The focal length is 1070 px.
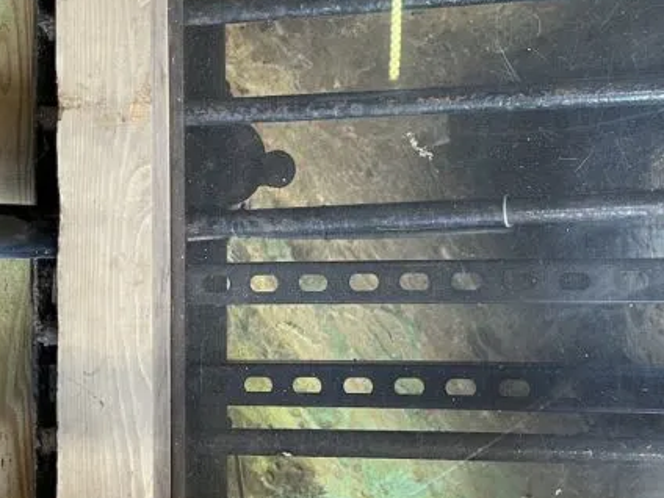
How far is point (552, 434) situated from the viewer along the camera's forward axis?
107 cm

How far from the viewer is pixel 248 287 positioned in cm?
121

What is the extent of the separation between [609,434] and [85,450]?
1.80ft

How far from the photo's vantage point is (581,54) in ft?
3.44

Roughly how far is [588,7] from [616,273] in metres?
0.27

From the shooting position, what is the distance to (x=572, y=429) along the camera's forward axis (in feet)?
3.50

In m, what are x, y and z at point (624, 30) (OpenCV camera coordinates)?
(0.29, -0.22, 1.03)

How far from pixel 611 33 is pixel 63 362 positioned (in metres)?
0.67

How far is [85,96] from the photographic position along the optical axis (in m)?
1.17

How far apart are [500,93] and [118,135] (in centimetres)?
41

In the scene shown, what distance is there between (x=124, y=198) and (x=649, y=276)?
1.80 ft

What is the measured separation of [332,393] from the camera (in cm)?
118

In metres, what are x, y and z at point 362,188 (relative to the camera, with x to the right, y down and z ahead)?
(0.03, -0.07, 1.17)

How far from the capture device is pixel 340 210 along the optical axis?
3.73 feet

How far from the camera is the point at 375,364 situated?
1.16m

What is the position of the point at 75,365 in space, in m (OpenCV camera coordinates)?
(-0.27, 0.12, 1.19)

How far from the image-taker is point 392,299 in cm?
116

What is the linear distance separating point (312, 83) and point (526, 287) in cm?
33
